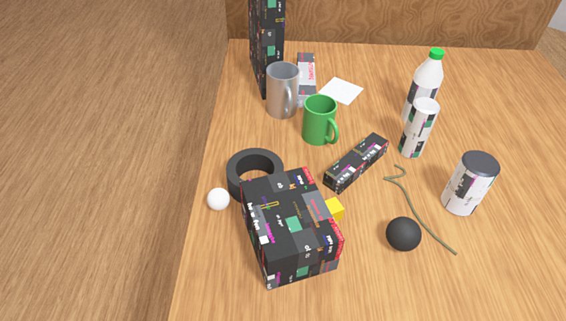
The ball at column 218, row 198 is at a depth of 706 millimeters.
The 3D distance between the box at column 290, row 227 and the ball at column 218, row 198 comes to 169 millimeters.
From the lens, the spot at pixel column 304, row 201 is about 639 millimeters away.
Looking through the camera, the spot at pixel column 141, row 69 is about 2211 millimeters away.
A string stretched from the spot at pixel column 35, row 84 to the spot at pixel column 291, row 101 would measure 1851 millimeters.
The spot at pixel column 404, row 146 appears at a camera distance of 834 millimeters.
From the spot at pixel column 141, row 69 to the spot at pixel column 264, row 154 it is 1713 millimeters.
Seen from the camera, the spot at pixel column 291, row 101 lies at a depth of 850 millimeters.
